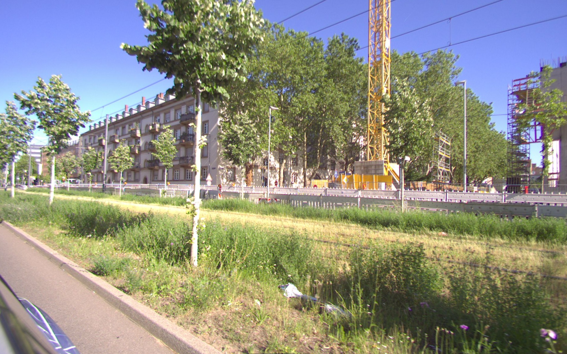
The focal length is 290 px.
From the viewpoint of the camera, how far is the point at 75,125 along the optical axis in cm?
1165

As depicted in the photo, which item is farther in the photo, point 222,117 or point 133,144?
point 133,144

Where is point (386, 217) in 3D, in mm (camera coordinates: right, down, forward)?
(3961, 1494, 10861)

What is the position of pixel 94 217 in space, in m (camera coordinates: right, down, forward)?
(-6.03, 1.32, 9.61)

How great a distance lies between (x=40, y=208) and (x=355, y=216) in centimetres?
1188

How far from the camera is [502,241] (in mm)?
8241

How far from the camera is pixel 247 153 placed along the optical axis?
61.5ft

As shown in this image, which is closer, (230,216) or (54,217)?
(54,217)

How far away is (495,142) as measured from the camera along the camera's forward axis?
65.5 metres

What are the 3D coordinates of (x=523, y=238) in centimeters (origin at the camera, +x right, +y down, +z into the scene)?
(687, 172, 829)

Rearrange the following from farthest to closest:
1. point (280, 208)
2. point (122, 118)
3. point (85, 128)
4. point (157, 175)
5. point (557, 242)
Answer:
point (122, 118)
point (157, 175)
point (280, 208)
point (85, 128)
point (557, 242)

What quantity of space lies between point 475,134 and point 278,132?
4430 cm

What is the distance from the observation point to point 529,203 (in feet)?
33.0

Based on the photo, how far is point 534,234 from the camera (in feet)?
27.2

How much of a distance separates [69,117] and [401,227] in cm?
1302

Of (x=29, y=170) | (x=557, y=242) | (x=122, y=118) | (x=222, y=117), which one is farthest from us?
(x=29, y=170)

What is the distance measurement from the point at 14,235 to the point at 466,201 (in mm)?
14973

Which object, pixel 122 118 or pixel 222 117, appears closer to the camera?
pixel 222 117

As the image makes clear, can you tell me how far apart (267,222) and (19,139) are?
16720 mm

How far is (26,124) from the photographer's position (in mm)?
18681

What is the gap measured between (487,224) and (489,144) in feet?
228

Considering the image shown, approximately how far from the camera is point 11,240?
7.56 m

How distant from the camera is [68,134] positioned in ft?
38.3
